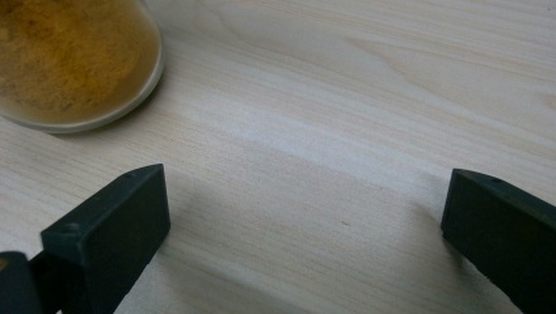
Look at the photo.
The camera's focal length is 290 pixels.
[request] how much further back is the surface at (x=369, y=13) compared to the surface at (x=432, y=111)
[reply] Roughly 1.3 inches
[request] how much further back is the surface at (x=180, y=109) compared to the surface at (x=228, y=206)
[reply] Roughly 0.9 inches
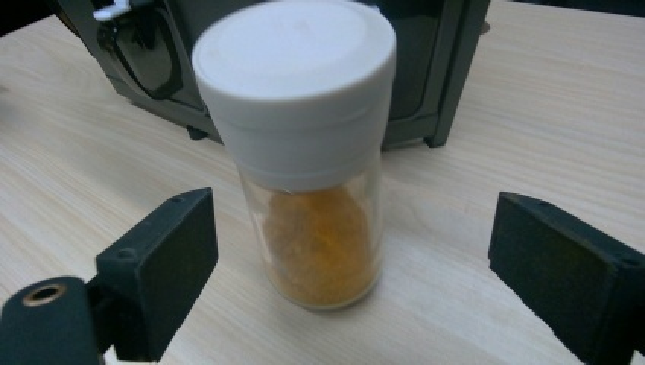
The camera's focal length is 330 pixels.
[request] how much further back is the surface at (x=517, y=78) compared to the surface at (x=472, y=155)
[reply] Roughly 2.1 inches
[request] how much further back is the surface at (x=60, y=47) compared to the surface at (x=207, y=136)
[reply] Roughly 5.3 inches
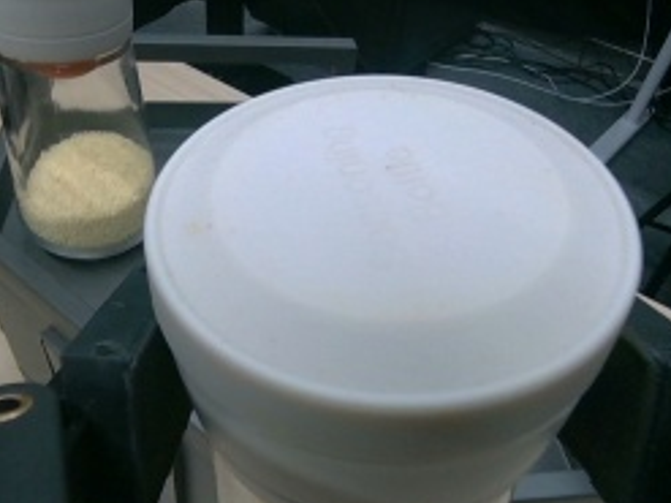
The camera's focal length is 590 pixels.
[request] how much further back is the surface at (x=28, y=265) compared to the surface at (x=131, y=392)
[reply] Roughly 6.5 inches
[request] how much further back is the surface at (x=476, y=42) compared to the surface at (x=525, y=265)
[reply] Roughly 98.6 inches
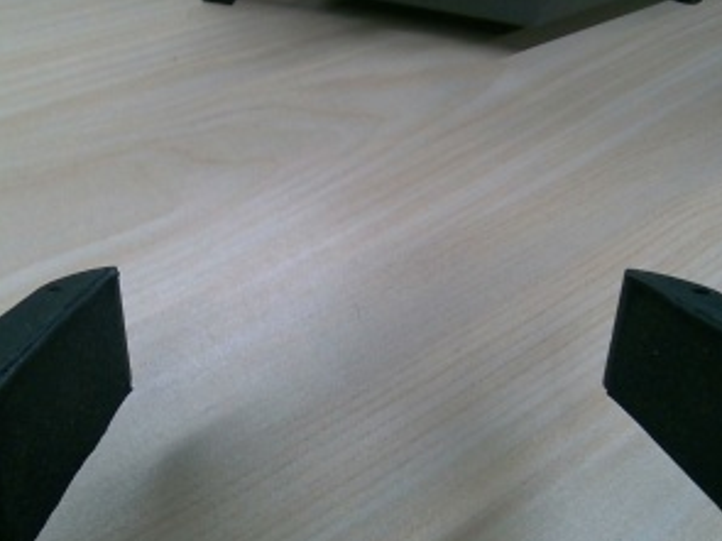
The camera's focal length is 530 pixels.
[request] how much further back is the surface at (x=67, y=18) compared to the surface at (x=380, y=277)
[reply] Roughly 2.9 inches
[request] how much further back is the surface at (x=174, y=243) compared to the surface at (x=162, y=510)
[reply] Roughly 1.9 inches
